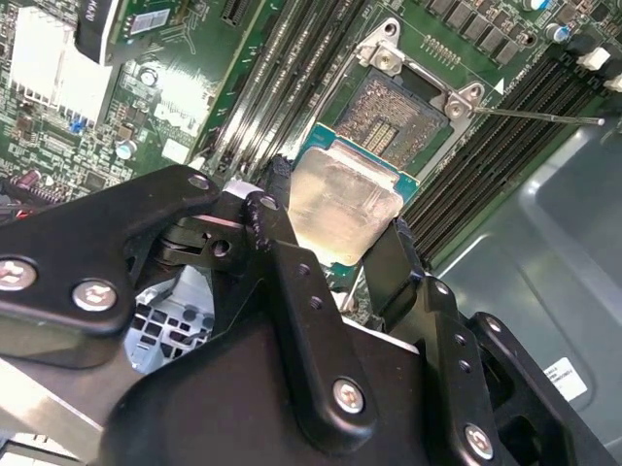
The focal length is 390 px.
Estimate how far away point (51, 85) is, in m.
0.194
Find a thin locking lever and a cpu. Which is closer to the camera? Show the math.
Thin locking lever: pixel (535, 115), depth ≈ 19.3 cm
Cpu: pixel (342, 204), depth ≈ 14.3 cm
Compare the depths: 14.3 < 19.3
Closer to the camera: cpu
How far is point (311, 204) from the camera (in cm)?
14.3
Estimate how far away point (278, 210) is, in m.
0.113
